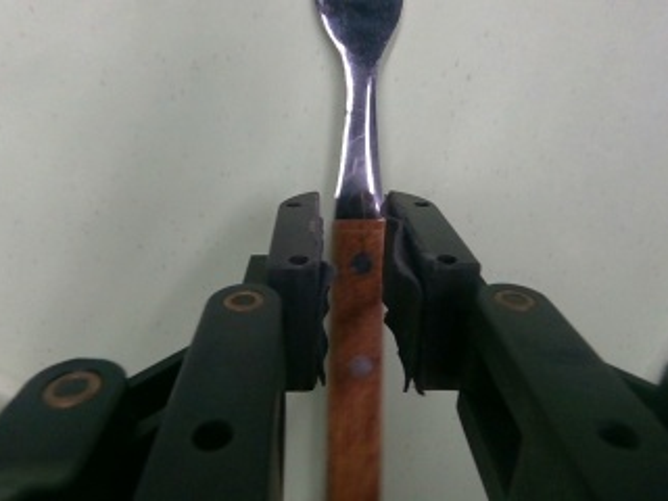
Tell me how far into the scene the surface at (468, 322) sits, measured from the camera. 0.079 meters
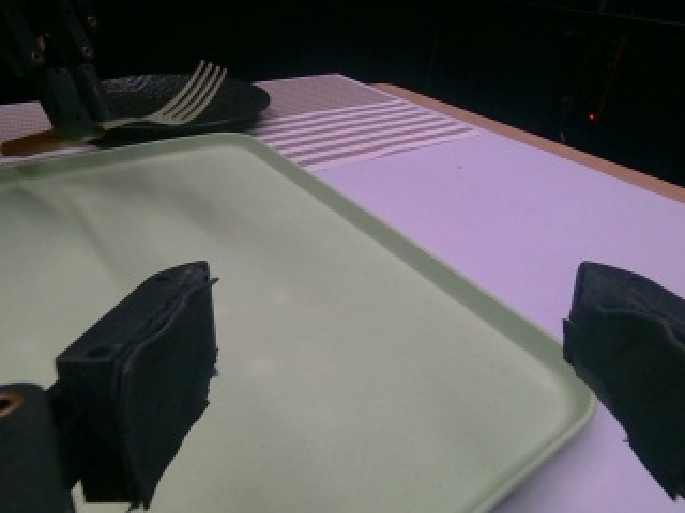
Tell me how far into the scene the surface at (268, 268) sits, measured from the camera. 0.276 meters
